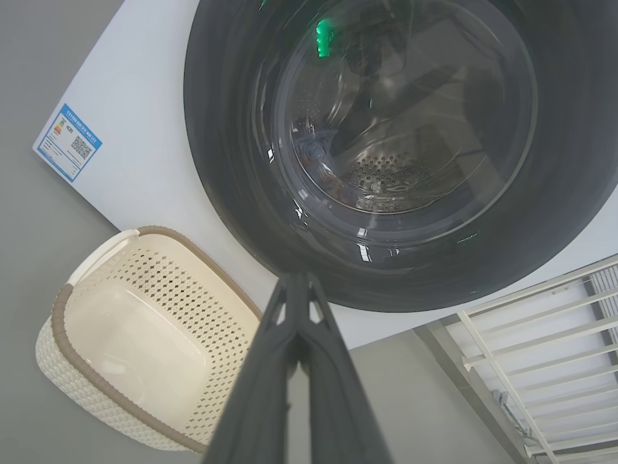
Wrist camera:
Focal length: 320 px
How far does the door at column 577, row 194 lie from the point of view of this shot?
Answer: 0.342 m.
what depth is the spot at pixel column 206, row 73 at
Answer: 0.344 m.
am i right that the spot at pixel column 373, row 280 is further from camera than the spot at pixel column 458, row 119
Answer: Yep.
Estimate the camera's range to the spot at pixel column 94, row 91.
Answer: 0.405 m.
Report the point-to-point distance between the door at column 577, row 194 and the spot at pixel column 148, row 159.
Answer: 0.534 m.
